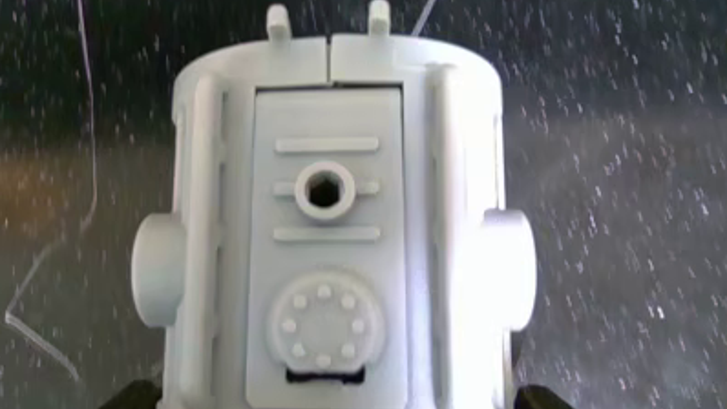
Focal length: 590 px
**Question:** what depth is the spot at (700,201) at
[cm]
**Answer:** Estimated at 14.6cm.

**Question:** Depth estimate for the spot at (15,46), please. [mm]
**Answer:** Close to 148mm.

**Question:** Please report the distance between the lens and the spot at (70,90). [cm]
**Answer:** I'd say 14.6cm.

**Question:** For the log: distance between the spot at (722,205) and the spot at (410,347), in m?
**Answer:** Looks like 0.108m.

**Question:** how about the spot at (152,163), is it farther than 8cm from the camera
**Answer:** yep

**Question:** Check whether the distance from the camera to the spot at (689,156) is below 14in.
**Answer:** yep

